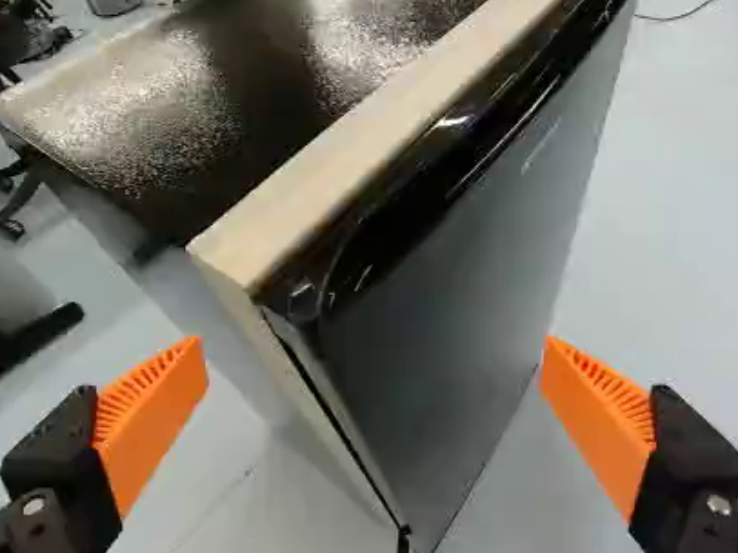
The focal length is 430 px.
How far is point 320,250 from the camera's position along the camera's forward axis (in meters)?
0.204

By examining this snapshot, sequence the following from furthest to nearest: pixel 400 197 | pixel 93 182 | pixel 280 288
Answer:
pixel 93 182 > pixel 400 197 > pixel 280 288

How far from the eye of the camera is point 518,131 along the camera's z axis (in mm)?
274

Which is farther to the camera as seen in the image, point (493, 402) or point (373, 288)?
point (493, 402)

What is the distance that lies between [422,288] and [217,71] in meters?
0.245

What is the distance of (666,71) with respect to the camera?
1.666 metres

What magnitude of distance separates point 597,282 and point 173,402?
44.85 inches

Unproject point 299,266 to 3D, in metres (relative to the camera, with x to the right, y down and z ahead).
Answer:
(-0.032, -0.005, 0.199)

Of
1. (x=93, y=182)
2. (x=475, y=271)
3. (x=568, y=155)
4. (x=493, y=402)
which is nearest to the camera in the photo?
(x=93, y=182)

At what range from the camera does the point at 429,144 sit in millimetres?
243

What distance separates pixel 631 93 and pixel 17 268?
2.107 metres

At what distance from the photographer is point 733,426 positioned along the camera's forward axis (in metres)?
0.845

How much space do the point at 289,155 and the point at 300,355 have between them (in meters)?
0.114

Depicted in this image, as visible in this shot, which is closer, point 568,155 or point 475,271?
point 475,271

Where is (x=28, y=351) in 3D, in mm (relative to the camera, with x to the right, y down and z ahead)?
(-899, 198, 1165)

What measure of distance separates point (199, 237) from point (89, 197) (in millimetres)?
127

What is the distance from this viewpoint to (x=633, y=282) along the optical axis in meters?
1.079

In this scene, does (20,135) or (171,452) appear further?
(171,452)

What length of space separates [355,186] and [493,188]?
3.97 inches

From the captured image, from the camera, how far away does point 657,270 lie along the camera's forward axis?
1093 mm

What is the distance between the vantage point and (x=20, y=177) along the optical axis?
1.733 meters

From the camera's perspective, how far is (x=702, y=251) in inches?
43.50

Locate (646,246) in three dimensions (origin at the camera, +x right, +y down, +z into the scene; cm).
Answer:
(74.1, -8.0, 114.1)
